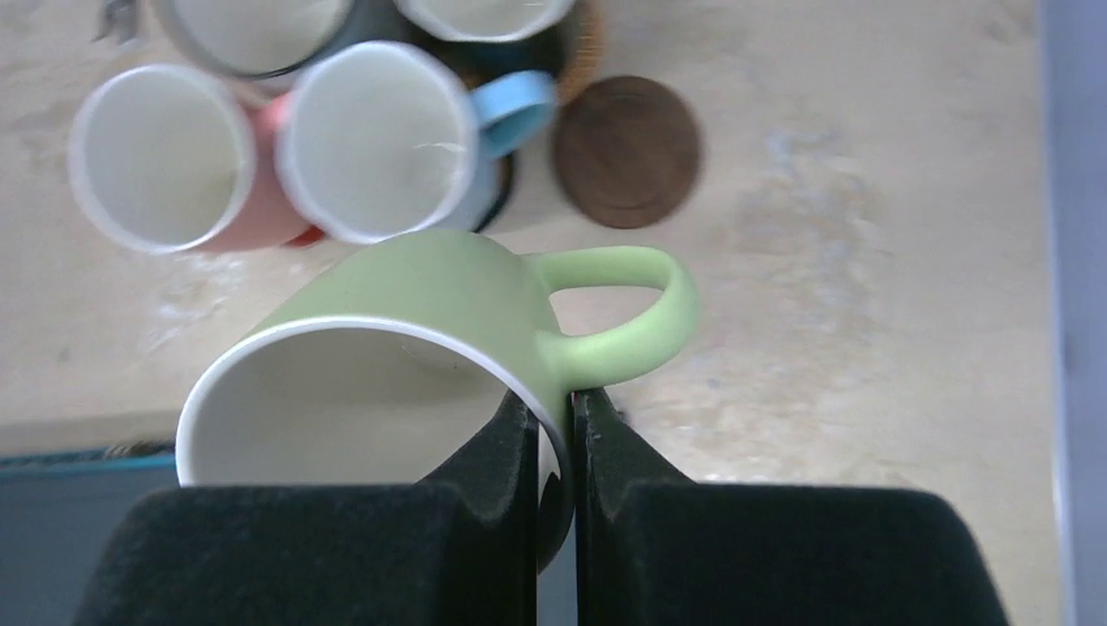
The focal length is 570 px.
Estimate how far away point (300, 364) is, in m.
0.140
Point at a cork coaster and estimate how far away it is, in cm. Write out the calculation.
Pixel: (624, 131)
Edges: (575, 204), (679, 99)
Size in pixels = sqrt((679 - 575)^2 + (204 - 99)^2) = 148 px
Actual size: about 8.7 cm
Distance = focal length * actual size / size in pixels = 570 * 8.7 / 148 = 33.5 cm
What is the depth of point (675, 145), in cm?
33.9
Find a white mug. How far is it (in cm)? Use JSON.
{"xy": [393, 140], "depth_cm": 27.9}
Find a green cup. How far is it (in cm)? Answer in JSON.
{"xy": [371, 374], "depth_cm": 16.4}
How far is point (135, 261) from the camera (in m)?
0.364
